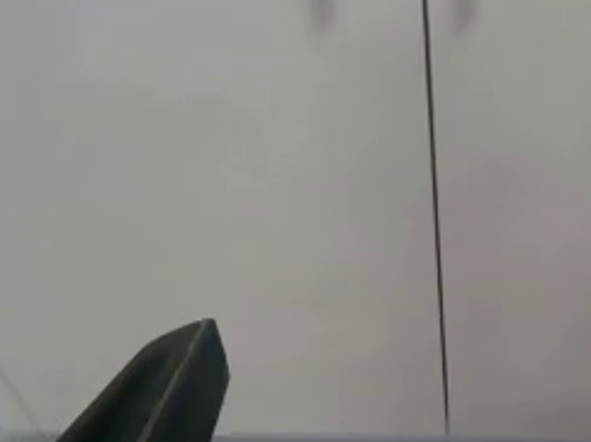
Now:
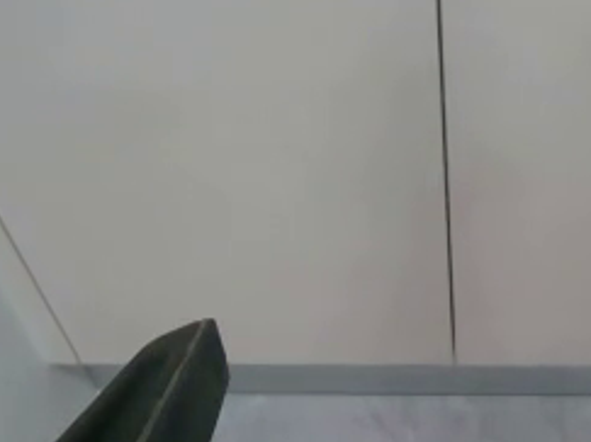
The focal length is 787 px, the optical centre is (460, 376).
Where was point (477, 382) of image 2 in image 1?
out of view
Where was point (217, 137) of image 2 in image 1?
[181, 209]
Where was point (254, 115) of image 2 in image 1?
[221, 186]
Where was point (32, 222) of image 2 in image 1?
out of view
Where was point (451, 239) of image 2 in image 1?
[443, 313]
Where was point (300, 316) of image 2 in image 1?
[279, 390]
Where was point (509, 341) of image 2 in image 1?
[507, 415]
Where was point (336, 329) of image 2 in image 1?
[319, 402]
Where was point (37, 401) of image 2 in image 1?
out of view
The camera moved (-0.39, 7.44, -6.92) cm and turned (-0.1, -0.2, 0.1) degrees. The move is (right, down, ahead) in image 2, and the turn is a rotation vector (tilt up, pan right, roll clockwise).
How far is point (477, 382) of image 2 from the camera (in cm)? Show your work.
Match in image 1: out of view, so can't triangulate
Depth ≈ 97.7 cm
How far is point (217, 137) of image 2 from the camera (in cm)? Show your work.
Match in image 1: (181, 209)
Lens distortion: small
Without the rotation = (181, 209) rotated by (0.1, 0.2, -0.1) degrees = (184, 208)
Disparity in y = 208 - 137 = 71 px
Pixels from centre = 208 - 376 = -168 px
Depth = (focal length × move down - pixels from centre × move ahead) / disparity = (787 × 7.44 - (-168) × (-6.92)) / 71 = (5855.28 - 1162.56) / 71 = 4692.72 / 71 = 66.1 cm
